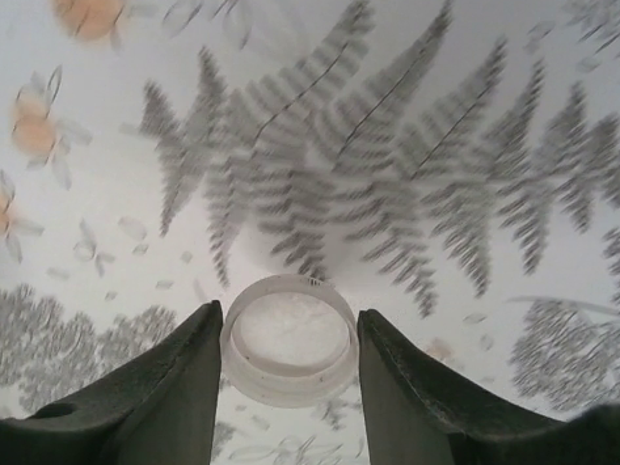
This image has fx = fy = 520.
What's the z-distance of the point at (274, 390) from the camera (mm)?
167 mm.
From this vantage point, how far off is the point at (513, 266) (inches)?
6.8 in.
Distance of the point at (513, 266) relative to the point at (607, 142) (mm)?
47 mm.
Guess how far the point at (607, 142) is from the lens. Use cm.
15.3 cm.
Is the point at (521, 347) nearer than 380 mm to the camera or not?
Yes.
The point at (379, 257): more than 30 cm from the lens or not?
No.
